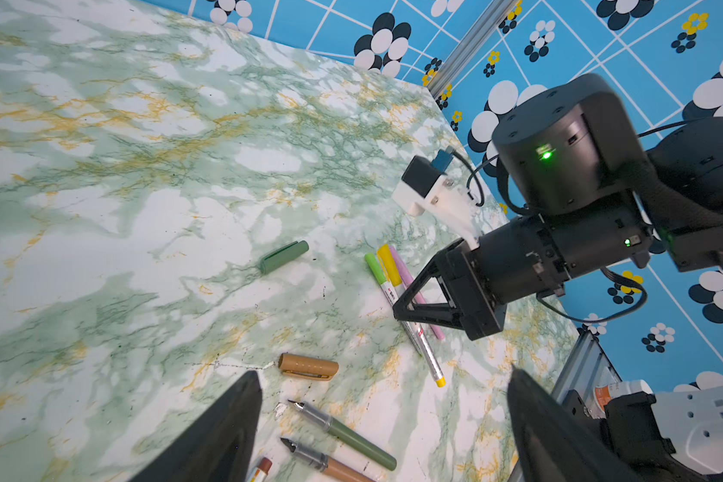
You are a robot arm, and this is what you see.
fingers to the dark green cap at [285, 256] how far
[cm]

24.3 cm

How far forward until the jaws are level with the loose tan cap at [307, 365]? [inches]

4.9 in

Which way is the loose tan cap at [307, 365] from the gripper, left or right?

left

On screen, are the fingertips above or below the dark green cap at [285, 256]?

below

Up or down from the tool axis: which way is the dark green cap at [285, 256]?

down

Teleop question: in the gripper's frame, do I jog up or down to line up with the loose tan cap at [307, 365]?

down

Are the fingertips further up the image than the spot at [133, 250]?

no

